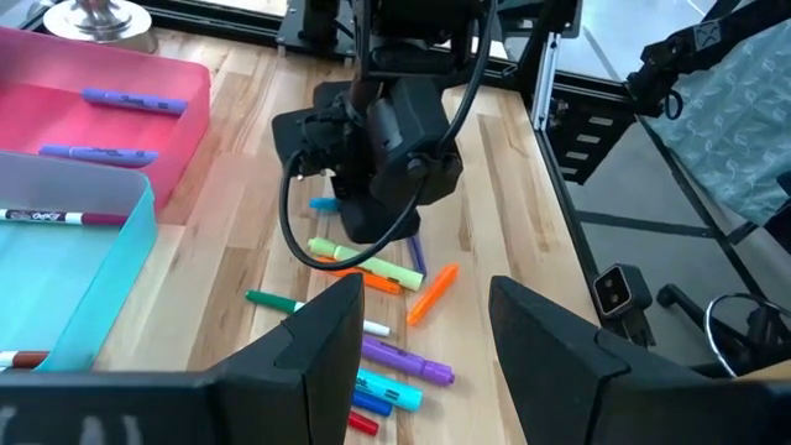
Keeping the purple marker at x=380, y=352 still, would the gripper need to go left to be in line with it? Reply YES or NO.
YES
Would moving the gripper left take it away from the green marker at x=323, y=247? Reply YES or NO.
NO
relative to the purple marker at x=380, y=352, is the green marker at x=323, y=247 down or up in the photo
up
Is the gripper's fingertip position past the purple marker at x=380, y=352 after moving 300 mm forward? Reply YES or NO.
YES
